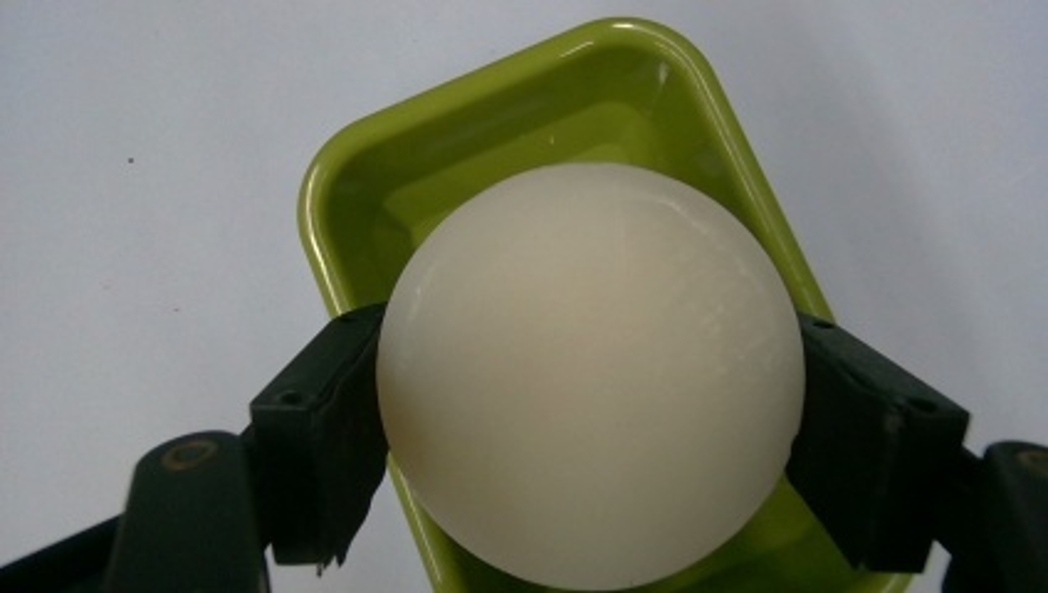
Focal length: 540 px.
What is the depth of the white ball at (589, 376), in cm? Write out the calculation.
Physical size ≈ 6.0 cm
Edge pixels: (441, 525), (740, 226)
Size in the image = √((740 − 441)² + (525 − 226)²) = 423 px
Distance from the camera = focal length × physical size ÷ size in the image = 540 × 6.0 ÷ 423 = 7.7 cm
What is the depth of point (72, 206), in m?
0.156
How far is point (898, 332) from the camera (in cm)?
13.7
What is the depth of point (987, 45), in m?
0.142
